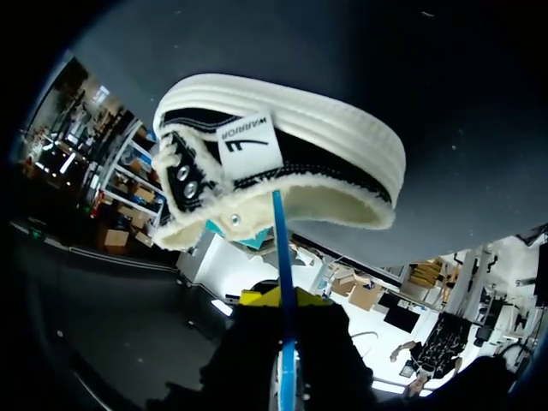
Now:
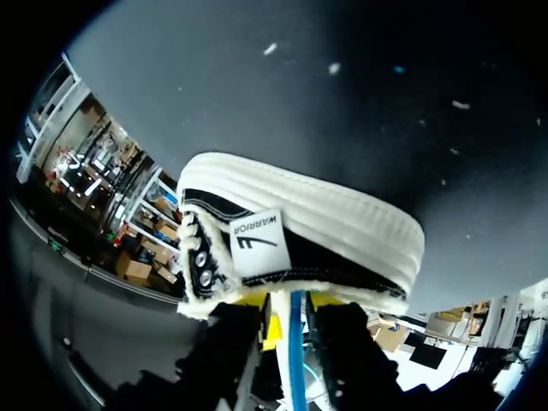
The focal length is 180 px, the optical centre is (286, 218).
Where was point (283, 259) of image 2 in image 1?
[275, 157]
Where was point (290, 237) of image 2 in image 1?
[281, 136]
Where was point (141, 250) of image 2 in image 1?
[118, 217]
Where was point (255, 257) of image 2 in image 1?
[246, 158]
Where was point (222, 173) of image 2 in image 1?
[211, 92]
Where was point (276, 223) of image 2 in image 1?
[267, 124]
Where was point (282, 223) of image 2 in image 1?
[272, 124]
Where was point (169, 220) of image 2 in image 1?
[144, 182]
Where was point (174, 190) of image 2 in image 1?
[148, 150]
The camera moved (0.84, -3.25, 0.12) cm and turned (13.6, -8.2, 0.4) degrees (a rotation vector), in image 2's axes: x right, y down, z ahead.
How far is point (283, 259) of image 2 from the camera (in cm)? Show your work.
Match in image 1: (275, 157)
Lens distortion: small
Corrected for the turn = (275, 157) rotated by (-13.6, 8.2, -0.4) degrees = (301, 202)
Parallax in y = 202 - 259 = -57 px
Pixels from centre = 202 - 218 = -16 px
Depth = (focal length * move down - pixels from centre * move ahead) / parallax = (180 * (-3.25) - (-16) * 0.12) / (-57) = (-585 - (-1.92)) / (-57) = -583.08 / (-57) = 10.2 cm
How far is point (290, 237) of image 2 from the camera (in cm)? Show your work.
Match in image 1: (281, 136)
Lens distortion: too large to triangulate
Estimated depth: about 9.9 cm
